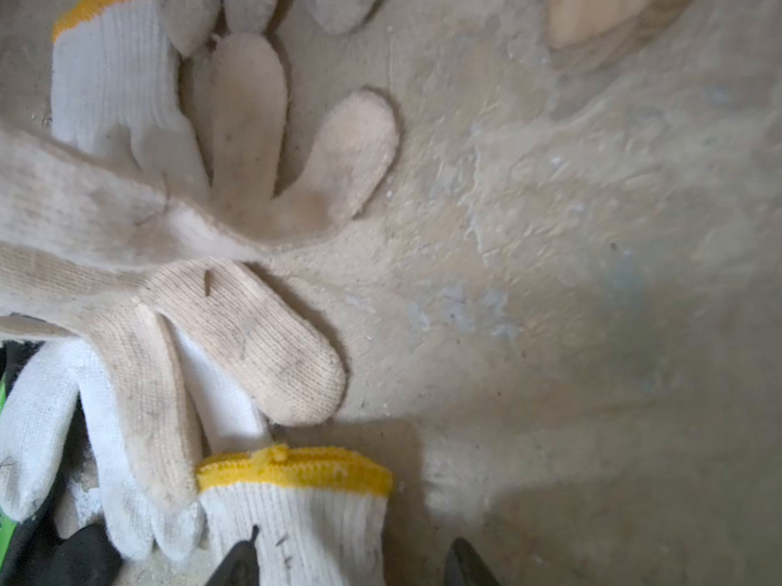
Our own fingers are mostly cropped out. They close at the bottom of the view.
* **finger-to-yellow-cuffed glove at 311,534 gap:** 1.3 cm.
